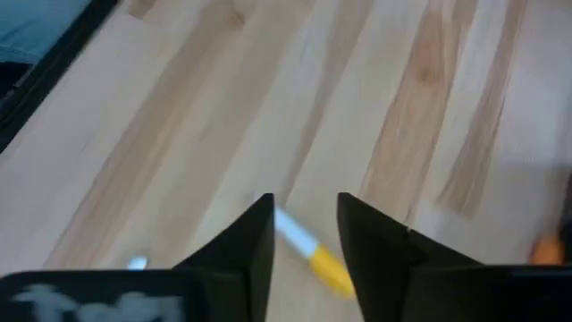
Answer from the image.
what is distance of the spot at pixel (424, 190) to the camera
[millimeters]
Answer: 208 millimeters.
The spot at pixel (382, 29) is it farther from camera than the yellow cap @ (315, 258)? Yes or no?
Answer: Yes.
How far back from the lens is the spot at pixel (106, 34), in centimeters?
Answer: 21.9 centimeters.
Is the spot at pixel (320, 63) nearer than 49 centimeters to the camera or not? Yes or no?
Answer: Yes.
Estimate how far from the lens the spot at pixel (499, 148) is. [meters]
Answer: 0.222 meters.
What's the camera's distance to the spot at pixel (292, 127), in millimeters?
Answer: 211 millimeters.
